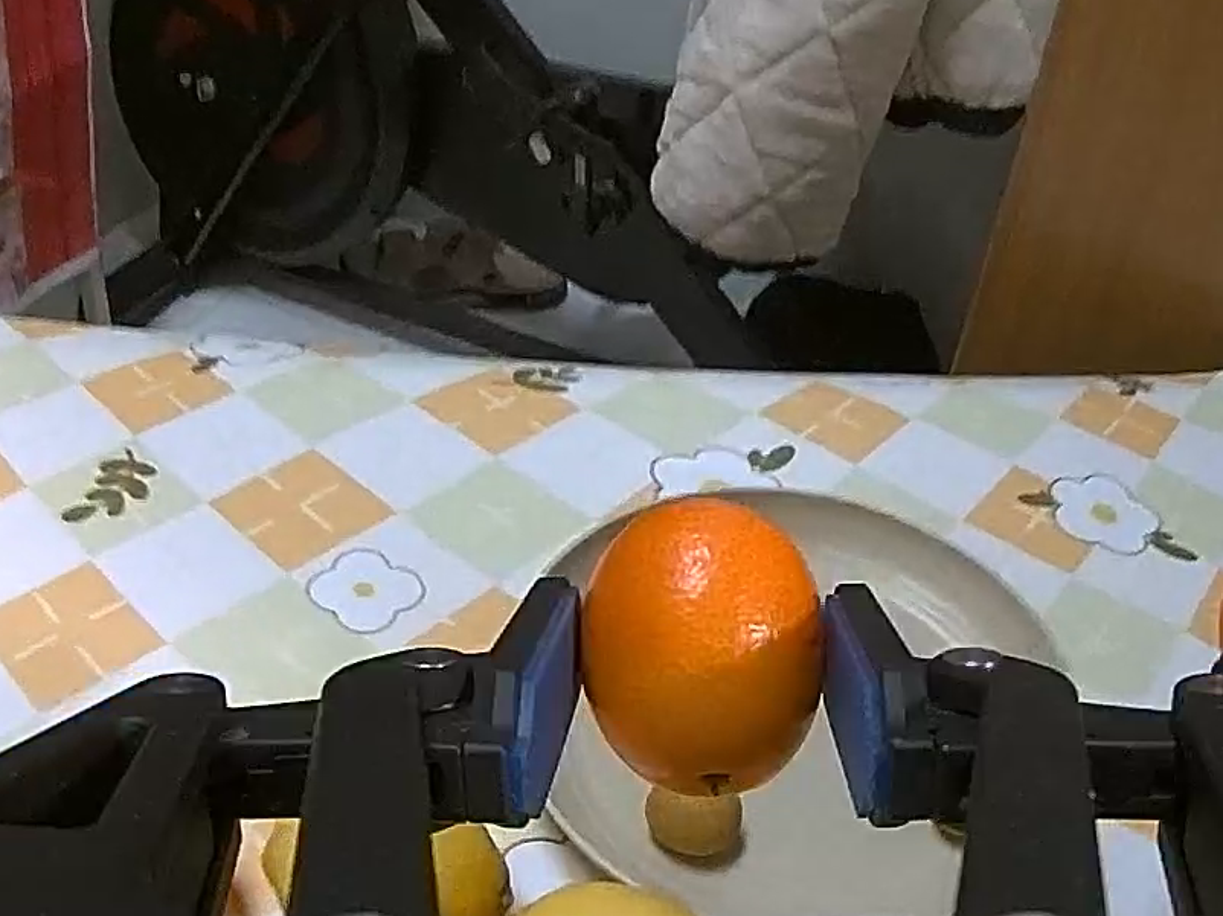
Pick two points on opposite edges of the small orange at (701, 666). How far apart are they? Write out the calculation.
Actual size ≈ 4.0 cm
Opposite edges: (701, 497), (701, 794)
Size in the image = 794 - 497 = 297 px
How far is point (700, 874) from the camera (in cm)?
32.0
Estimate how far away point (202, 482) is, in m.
0.44
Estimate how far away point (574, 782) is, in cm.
33.7
